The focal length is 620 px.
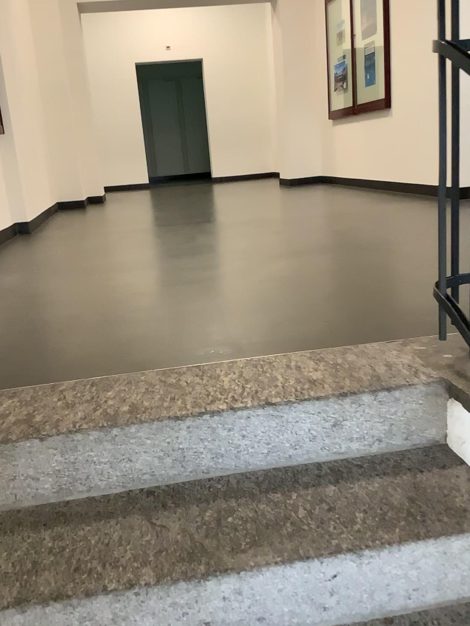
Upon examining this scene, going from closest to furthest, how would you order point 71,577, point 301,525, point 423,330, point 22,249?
point 71,577 < point 301,525 < point 423,330 < point 22,249

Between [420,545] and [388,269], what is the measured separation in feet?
5.24

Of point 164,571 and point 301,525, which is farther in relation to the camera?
point 301,525

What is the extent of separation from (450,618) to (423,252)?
1.97 metres

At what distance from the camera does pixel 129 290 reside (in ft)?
8.52

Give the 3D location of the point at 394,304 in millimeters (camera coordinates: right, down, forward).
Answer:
(533, -29, 2059)

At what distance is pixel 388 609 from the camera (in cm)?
117

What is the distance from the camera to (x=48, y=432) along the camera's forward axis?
1.32m

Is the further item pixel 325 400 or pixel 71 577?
pixel 325 400

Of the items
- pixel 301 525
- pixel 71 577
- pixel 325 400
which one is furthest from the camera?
pixel 325 400

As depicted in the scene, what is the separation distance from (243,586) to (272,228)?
3.13 m

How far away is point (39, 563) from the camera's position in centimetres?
113

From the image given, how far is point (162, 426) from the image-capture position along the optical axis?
4.42ft

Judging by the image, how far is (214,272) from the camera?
2844 millimetres

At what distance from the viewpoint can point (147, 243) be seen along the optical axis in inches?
152

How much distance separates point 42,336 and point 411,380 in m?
1.18

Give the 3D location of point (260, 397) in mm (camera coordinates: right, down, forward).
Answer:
(58, 192, 1399)

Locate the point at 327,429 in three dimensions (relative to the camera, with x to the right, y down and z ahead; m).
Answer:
(0.21, 0.26, 1.40)

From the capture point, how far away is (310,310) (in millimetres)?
2065

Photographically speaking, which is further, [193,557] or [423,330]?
[423,330]

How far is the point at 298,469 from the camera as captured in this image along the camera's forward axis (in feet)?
4.53

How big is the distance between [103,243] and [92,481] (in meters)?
2.87

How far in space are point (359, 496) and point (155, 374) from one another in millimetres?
580
